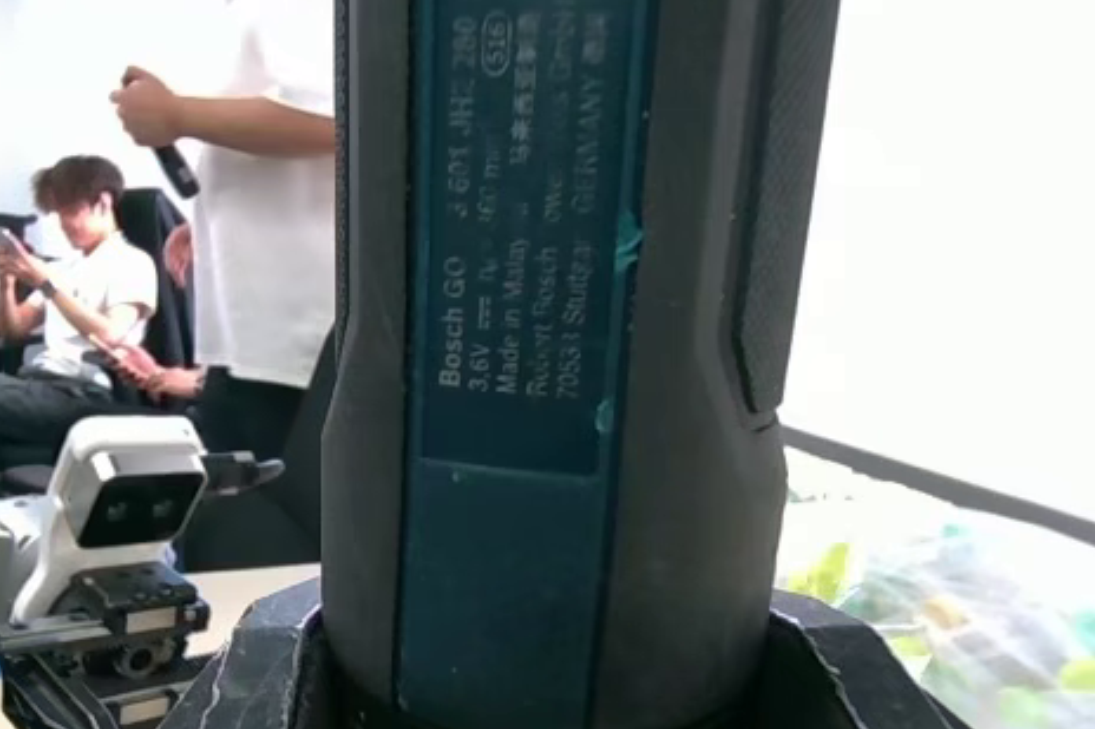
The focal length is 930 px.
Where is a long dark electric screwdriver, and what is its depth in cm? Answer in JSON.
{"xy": [586, 116], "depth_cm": 5.8}
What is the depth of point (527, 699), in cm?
6.9
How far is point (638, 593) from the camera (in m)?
0.066
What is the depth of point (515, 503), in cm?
6.5
